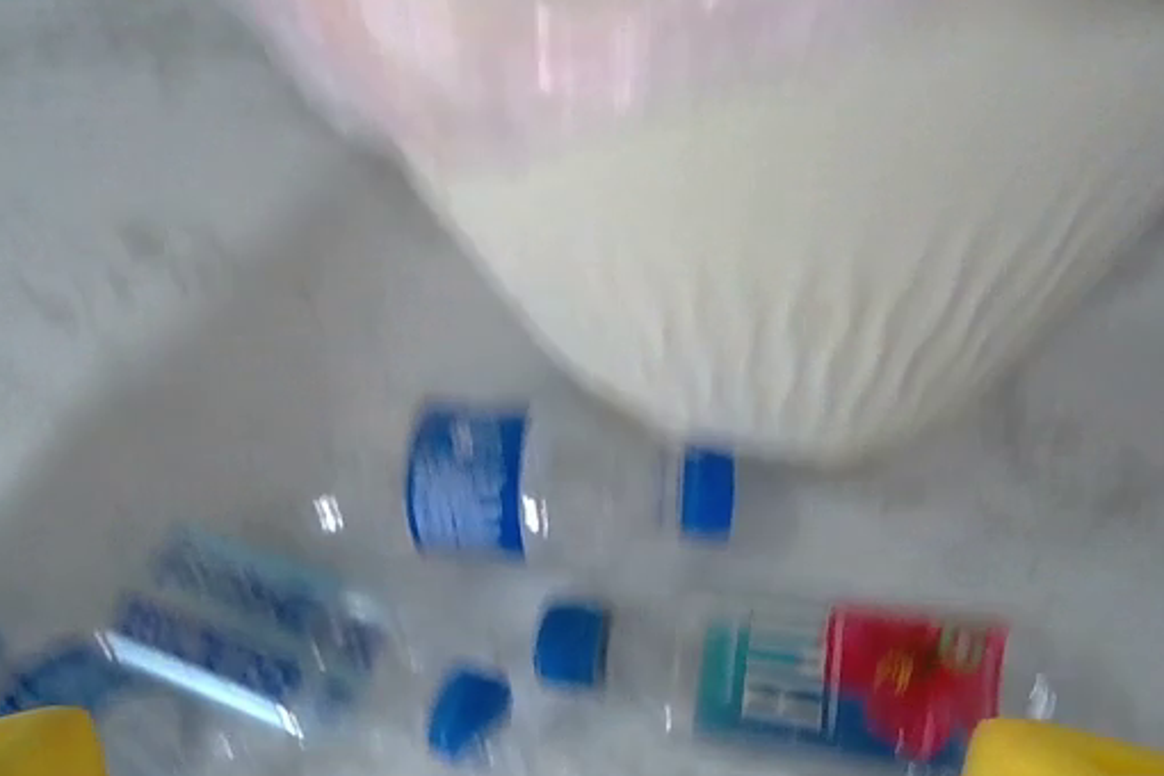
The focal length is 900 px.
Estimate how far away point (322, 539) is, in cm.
38.1
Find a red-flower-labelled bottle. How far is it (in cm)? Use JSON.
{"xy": [841, 676], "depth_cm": 26.8}
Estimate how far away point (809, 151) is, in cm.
13.2
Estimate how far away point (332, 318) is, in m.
0.417
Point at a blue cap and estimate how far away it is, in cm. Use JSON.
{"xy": [571, 626], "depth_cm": 30.4}
